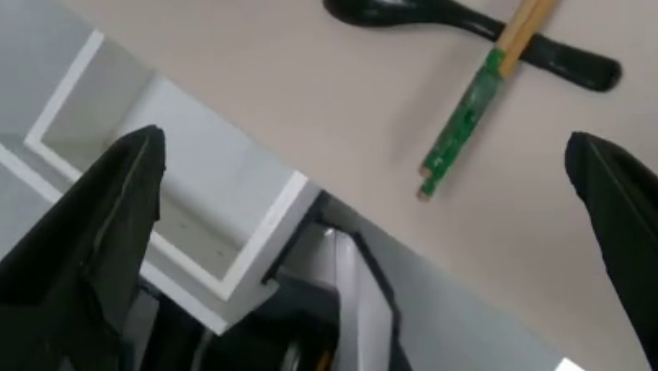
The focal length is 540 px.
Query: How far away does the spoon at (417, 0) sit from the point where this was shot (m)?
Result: 0.289
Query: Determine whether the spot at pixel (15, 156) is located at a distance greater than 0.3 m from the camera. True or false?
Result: true
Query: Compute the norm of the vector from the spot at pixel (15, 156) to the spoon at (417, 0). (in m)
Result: 0.550
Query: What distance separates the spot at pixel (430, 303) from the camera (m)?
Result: 1.033
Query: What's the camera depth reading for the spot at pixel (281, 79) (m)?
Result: 0.313
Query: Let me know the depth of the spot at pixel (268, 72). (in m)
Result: 0.315
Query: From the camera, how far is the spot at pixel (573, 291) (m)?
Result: 0.289
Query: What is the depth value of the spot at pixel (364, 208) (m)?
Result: 0.305
